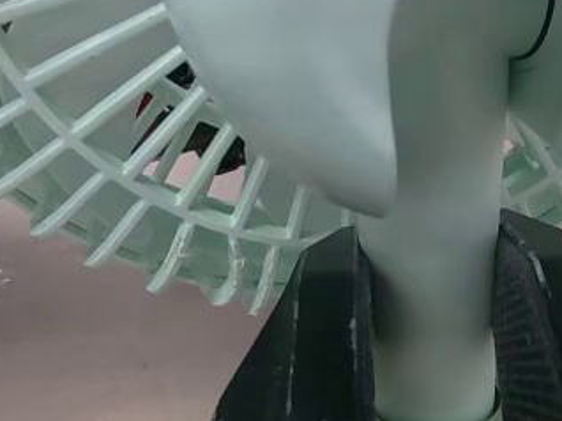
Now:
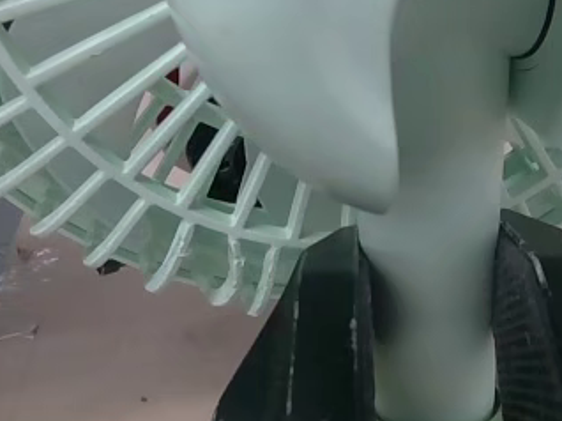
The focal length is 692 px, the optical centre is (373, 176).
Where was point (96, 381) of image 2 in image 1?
[43, 408]
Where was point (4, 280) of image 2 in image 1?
out of view
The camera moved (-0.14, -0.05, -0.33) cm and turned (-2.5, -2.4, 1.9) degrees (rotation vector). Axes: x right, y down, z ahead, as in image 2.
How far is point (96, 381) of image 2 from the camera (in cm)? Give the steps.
In image 1: (43, 408)
Lens distortion: small
Without the rotation = (43, 408) rotated by (2.5, 2.4, -1.9) degrees = (89, 381)
Parallax in x = 89 − 96 = -7 px, too small to triangulate
Depth by eye ≈ 24.3 cm
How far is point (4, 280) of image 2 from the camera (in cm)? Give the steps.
In image 1: out of view, so can't triangulate
Depth by eye ≈ 29.0 cm
